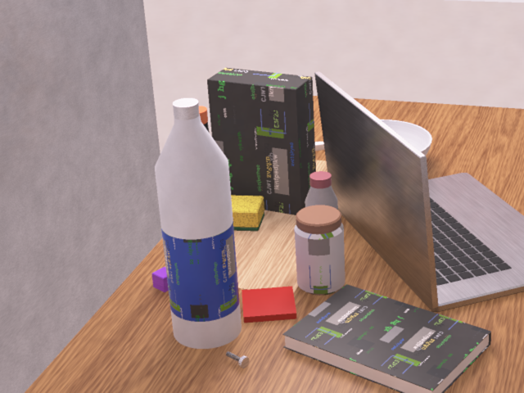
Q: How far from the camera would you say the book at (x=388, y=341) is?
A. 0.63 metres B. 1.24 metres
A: B
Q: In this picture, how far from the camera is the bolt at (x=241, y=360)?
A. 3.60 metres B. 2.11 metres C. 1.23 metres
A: C
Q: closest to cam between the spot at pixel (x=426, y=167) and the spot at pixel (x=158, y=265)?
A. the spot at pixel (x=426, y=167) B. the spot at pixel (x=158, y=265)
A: A
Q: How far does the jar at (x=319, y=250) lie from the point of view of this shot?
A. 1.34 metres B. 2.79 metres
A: A
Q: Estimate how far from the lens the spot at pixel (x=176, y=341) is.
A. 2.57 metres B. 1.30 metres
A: B
